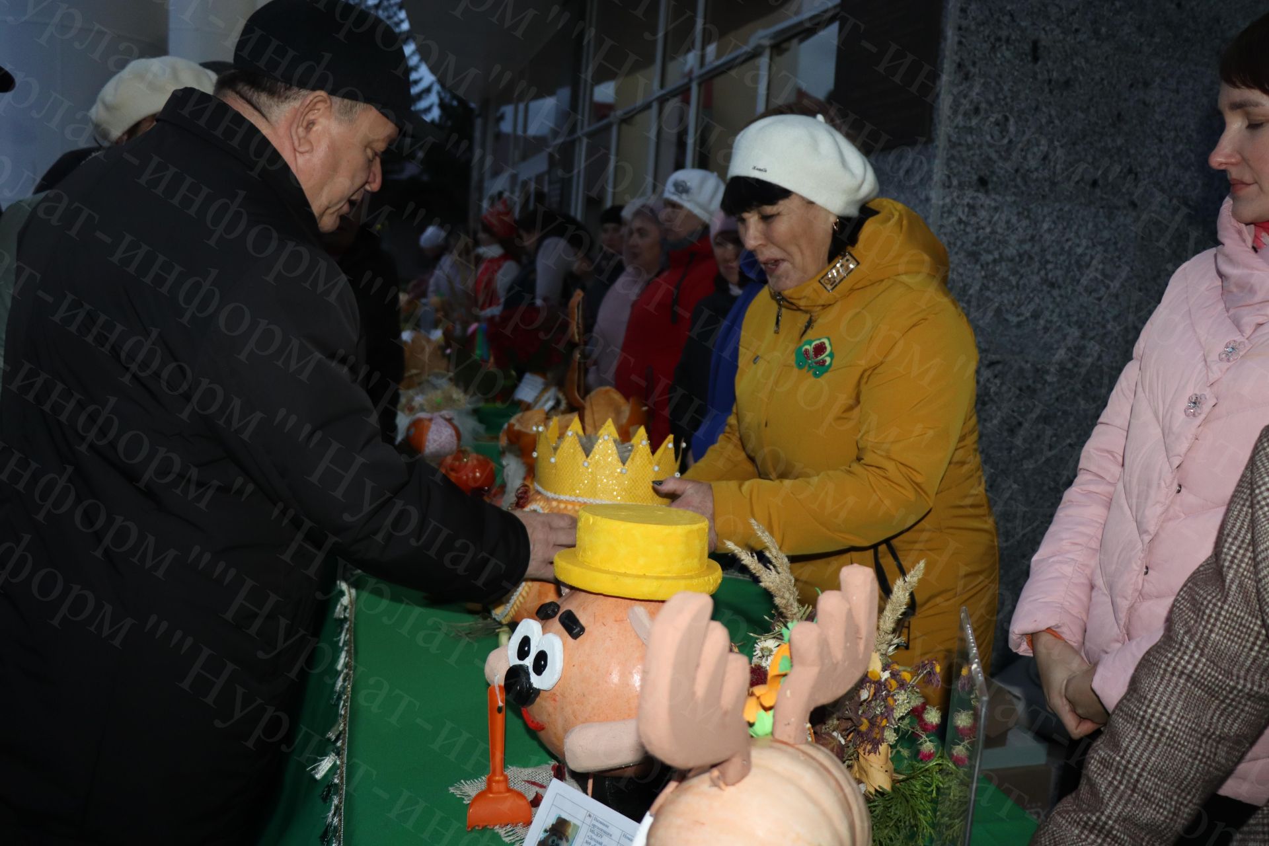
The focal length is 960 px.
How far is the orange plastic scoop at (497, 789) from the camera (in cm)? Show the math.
Endpoints: (499, 684), (499, 826)
Physical size: about 20.3 cm
Size in the image = 826 - 684 = 142 px
Distance from the camera = focal length * physical size / size in the image = 960 * 20.3 / 142 = 137.2 cm
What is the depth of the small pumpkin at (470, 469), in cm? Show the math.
Endpoints: (445, 457), (490, 490)
Physical size: about 16.0 cm
Size in the image = sqrt((490 - 445)^2 + (490 - 457)^2) = 56 px
Distance from the camera = focal length * physical size / size in the image = 960 * 16.0 / 56 = 274.3 cm
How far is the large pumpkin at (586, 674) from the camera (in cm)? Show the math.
Endpoints: (601, 595), (562, 760)
Physical size: about 21.9 cm
Size in the image = sqrt((601 - 562)^2 + (760 - 595)^2) = 170 px
Distance from the camera = focal length * physical size / size in the image = 960 * 21.9 / 170 = 123.7 cm
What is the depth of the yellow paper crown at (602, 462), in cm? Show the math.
Endpoints: (535, 462), (675, 463)
Physical size: about 25.9 cm
Size in the image = sqrt((675 - 535)^2 + (463 - 462)^2) = 140 px
Distance from the camera = focal length * physical size / size in the image = 960 * 25.9 / 140 = 177.6 cm
